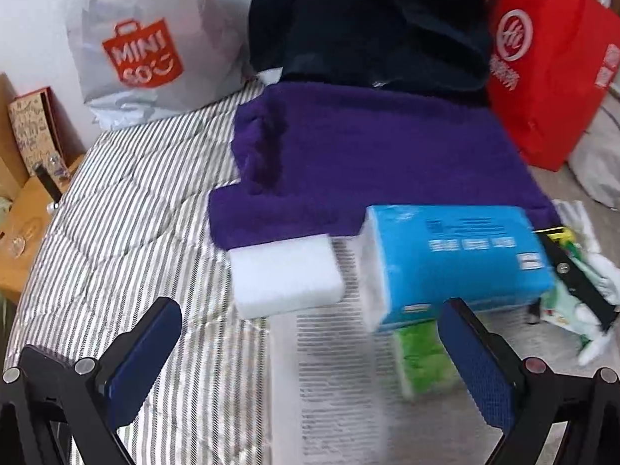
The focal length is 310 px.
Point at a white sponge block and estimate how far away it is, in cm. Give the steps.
Location: (283, 276)
Endpoints: (232, 285), (338, 267)
Span in pixels = √((338 − 232)² + (285 − 267)²) = 108 px
Real span ≈ 8.0 cm
Distance = focal length × real span ÷ span in pixels = 310 × 8.0 ÷ 108 = 23.0 cm
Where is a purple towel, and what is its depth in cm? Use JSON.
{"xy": [319, 152], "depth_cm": 34.7}
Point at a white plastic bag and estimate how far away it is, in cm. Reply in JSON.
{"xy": [155, 48], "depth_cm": 28.6}
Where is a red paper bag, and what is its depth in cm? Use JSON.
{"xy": [544, 87], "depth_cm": 28.8}
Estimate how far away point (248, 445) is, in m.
0.162
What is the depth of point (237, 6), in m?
0.414
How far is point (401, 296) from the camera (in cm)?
18.6
